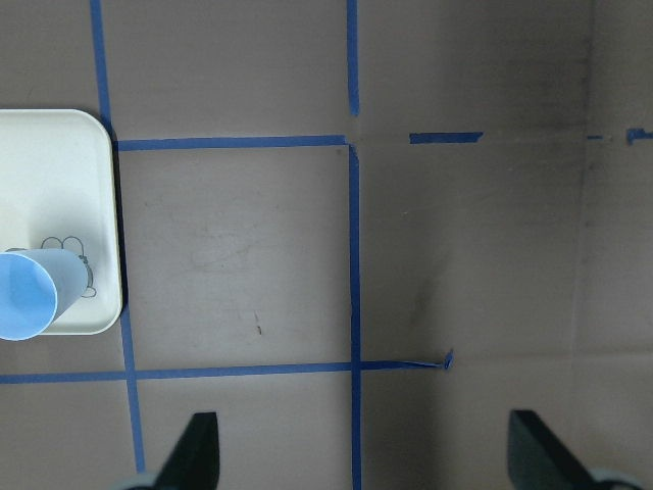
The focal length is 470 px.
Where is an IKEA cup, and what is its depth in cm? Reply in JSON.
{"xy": [33, 291], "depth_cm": 45.4}
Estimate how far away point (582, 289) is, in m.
0.508
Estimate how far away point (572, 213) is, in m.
0.493
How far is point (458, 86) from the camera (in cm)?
46.5
